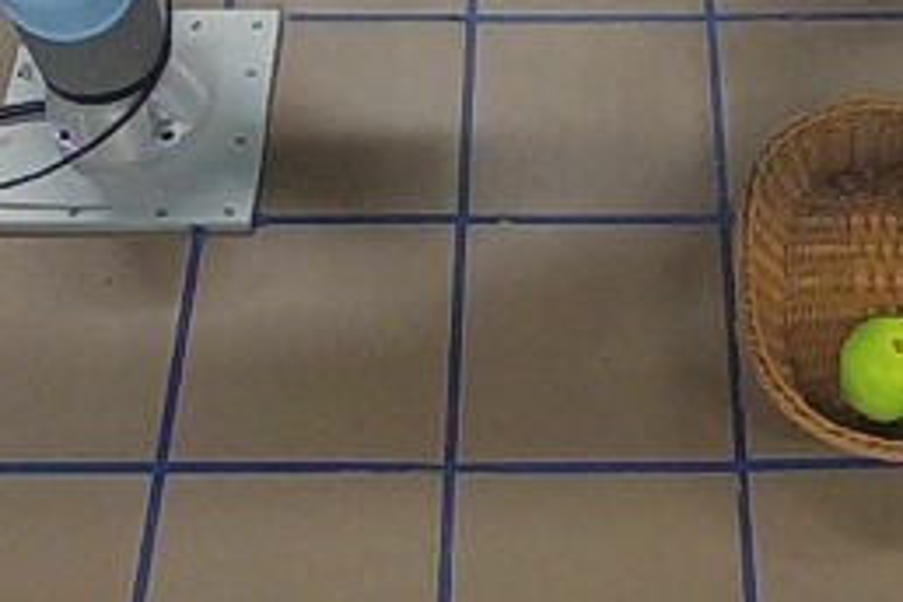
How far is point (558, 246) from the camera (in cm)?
116.7
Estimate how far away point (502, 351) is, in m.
1.116
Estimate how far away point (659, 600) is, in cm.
100.7
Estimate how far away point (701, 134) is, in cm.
122.5
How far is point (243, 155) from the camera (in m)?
1.202
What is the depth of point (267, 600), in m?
1.009
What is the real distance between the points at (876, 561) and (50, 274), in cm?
75.4
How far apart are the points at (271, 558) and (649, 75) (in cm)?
57.5
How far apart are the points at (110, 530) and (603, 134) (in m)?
0.557
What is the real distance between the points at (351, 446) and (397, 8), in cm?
47.3
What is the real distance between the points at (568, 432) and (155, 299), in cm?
38.9
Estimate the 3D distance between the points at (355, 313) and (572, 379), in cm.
20.2
